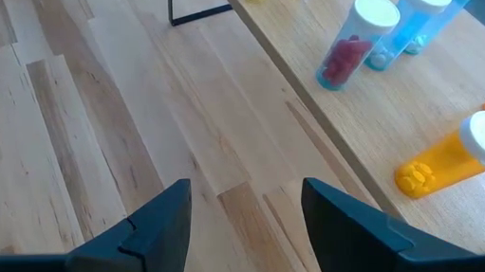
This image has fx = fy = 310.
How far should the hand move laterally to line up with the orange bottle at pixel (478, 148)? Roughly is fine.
10 cm right to line up with the orange bottle at pixel (478, 148).
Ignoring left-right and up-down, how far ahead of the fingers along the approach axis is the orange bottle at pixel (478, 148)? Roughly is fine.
The orange bottle at pixel (478, 148): 3 cm.
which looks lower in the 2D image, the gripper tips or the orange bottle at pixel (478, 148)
The gripper tips are lower in the 2D image.
